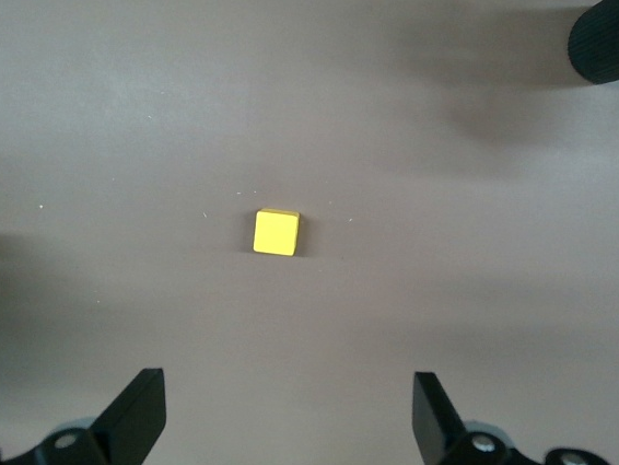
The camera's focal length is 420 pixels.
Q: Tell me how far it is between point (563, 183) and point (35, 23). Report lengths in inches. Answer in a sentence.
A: They're about 27.7 inches apart.
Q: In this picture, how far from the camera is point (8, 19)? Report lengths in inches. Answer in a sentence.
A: Point (8, 19) sits about 21.0 inches away.
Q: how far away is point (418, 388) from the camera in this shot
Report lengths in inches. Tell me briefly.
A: Roughly 5.6 inches from the viewpoint.
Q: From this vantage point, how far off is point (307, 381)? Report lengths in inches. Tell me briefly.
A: About 23.5 inches.
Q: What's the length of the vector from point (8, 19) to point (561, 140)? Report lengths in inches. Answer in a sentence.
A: It comes to 28.2 inches.
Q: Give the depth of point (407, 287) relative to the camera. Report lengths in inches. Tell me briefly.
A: Roughly 22.4 inches.
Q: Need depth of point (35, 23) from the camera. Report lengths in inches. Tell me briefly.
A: Maybe 21.0 inches.
